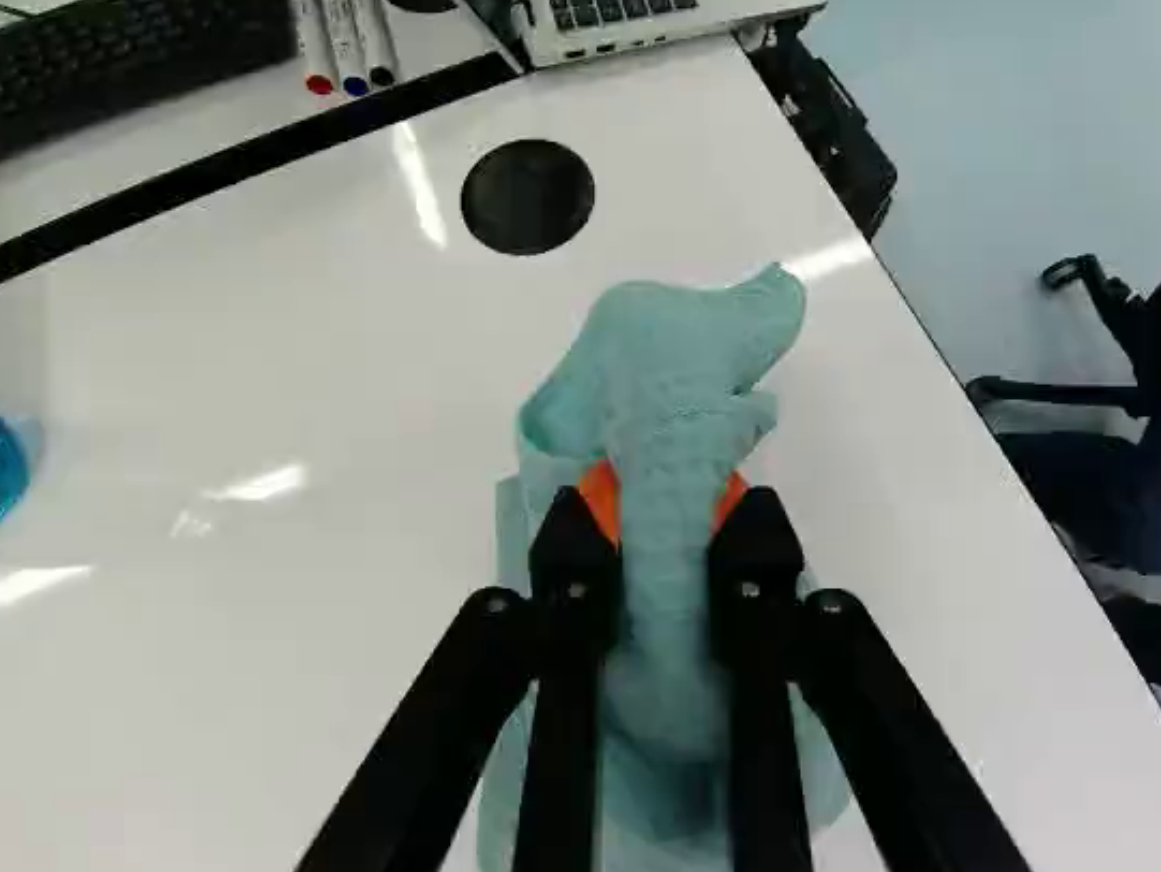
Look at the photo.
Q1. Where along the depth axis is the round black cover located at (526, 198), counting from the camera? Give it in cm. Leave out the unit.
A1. 34.3

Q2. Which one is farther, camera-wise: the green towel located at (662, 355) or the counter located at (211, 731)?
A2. counter

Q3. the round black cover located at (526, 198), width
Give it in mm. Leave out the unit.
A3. 90

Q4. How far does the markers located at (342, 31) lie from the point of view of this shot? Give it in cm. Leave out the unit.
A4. 35.8

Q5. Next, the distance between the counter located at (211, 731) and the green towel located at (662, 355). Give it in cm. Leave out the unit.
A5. 31.8

